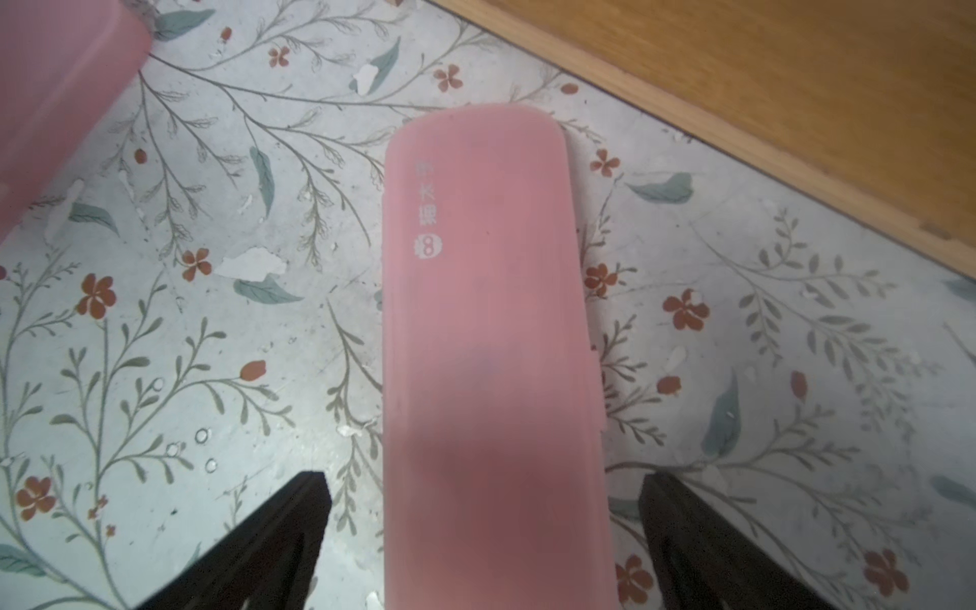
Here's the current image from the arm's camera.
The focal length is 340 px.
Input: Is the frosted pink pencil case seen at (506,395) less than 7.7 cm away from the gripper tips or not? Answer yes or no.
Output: Yes
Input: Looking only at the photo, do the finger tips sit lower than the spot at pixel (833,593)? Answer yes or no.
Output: No
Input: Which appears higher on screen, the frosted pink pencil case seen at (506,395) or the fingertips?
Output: The frosted pink pencil case seen at (506,395)
